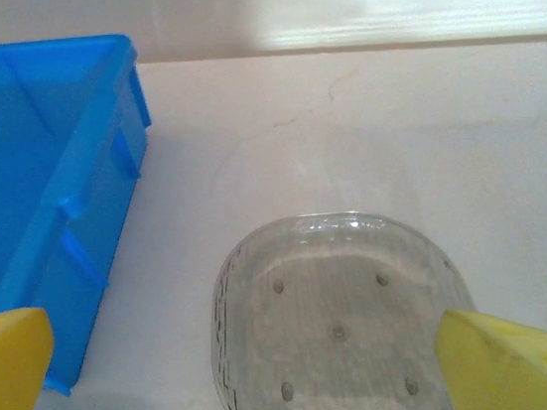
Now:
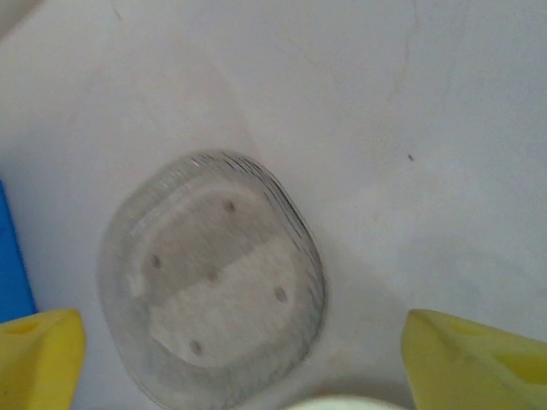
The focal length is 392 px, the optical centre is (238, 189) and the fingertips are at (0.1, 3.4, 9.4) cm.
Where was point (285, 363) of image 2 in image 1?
out of view
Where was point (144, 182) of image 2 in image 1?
[299, 216]
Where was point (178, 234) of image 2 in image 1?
[314, 275]
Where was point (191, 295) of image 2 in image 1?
[304, 336]
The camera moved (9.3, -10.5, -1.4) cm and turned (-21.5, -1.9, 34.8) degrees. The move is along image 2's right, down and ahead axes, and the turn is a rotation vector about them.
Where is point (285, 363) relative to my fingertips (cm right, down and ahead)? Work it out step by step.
In image 1: out of view, so can't triangulate
Depth by eye ≈ 21.8 cm
Right of the camera = (x − centre x) × depth ÷ focal length = (285 − 238) × 21.8 ÷ 392 = 2.6 cm
Down from the camera = (y − centre y) × depth ÷ focal length = (363 − 189) × 21.8 ÷ 392 = 9.7 cm
From the fingertips = (right, down, depth) − fingertips = (2.6, 9.7, 21.8) − (0.1, 3.4, 9.4) = (2.5, 6.3, 12.4) cm
Between the fingers? no
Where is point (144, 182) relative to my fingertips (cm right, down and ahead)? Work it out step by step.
In image 1: (299, 216)
Lens distortion: small
Without the rotation = (299, 216) rotated by (21.5, 1.9, -34.8) degrees = (275, 26)
Disparity in y = 26 − 182 = -156 px
Pixels from centre = 26 − 189 = -163 px
Depth = (focal length × move down − pixels from centre × move ahead) ÷ disparity = (392 × (-10.5) − (-163) × (-1.4)) ÷ (-156) = (-4116 − 228.2) ÷ (-156) = -4344.2 ÷ (-156) = 27.8 cm
Right of the camera = (x − centre x) × depth ÷ focal length = (144 − 238) × 27.8 ÷ 392 = -6.7 cm
Down from the camera = (y − centre y) × depth ÷ focal length = (182 − 189) × 27.8 ÷ 392 = -0.5 cm
From the fingertips = (right, down, depth) − fingertips = (-6.7, -0.5, 27.8) − (0.1, 3.4, 9.4) = (-6.8, -3.9, 18.4) cm
Between the fingers? no
